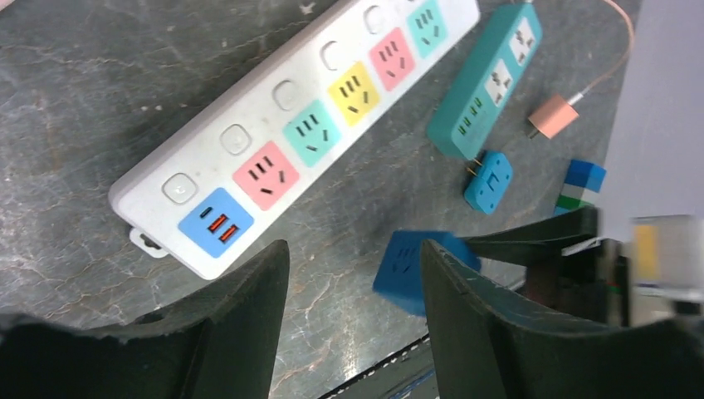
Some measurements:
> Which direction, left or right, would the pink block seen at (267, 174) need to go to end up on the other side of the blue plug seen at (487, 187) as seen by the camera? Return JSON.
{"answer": "right"}
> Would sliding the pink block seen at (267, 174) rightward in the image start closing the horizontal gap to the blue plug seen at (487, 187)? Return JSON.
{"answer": "yes"}
